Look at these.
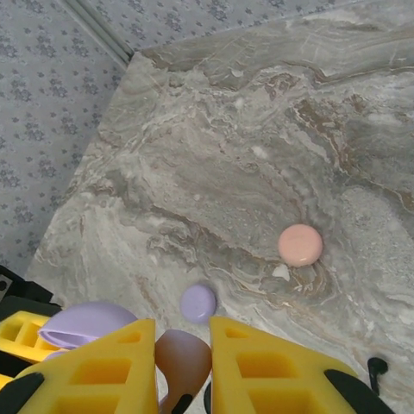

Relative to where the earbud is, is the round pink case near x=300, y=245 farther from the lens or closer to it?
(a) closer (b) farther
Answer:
b
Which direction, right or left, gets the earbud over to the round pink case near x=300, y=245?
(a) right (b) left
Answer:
a
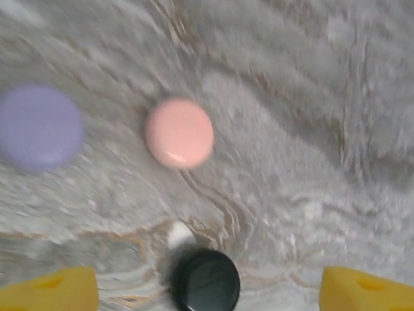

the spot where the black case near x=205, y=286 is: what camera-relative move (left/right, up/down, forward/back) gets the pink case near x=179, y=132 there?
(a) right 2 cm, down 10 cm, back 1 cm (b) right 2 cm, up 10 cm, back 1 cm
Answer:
a
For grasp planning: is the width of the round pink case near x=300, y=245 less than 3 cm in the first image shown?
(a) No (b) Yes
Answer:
a
